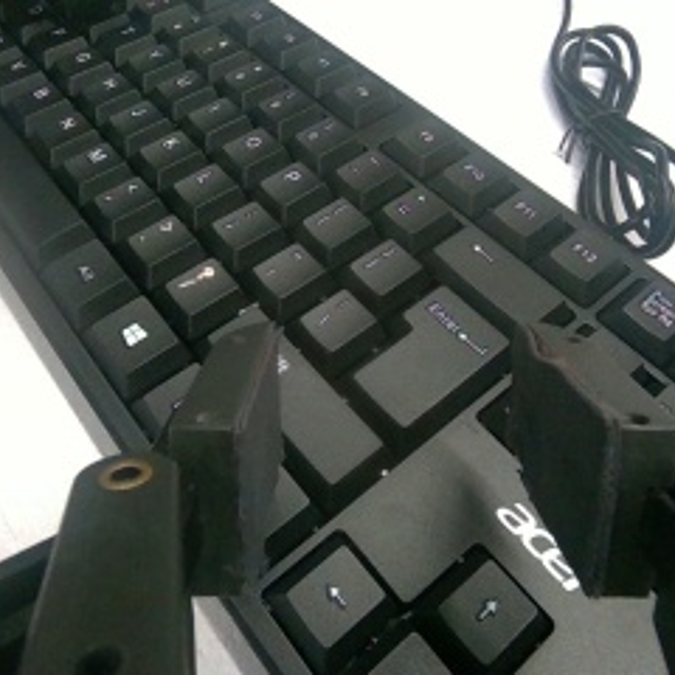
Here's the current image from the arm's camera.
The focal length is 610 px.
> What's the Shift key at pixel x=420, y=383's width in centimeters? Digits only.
2.0
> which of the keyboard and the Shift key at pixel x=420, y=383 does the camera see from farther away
keyboard
